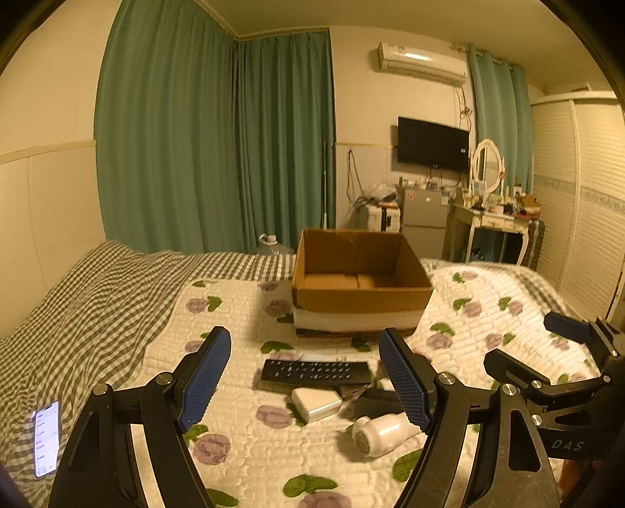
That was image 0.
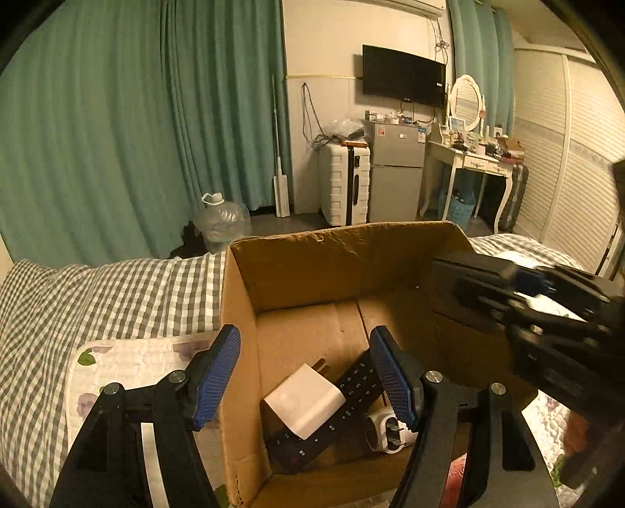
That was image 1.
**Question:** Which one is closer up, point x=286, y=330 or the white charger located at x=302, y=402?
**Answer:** The white charger located at x=302, y=402.

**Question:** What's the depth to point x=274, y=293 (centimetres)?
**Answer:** About 23.5 cm.

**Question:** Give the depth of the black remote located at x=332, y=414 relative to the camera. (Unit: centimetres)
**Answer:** About 16.9 cm.

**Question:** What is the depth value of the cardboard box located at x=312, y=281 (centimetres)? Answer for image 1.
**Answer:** About 23.3 cm.

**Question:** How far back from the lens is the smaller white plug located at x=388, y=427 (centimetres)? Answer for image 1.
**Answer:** About 15.0 cm.

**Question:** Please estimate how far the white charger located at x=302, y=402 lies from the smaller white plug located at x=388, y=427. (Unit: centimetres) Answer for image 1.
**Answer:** About 7.3 cm.

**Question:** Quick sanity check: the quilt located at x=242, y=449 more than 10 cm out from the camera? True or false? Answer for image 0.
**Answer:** True.

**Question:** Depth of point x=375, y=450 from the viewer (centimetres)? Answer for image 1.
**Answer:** About 15.6 cm.

